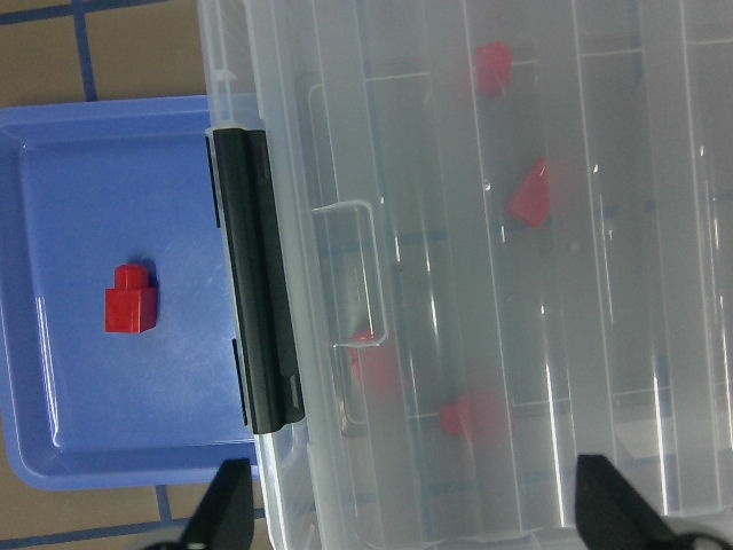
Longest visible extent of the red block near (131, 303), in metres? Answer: 0.057
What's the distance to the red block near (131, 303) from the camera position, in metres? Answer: 0.449
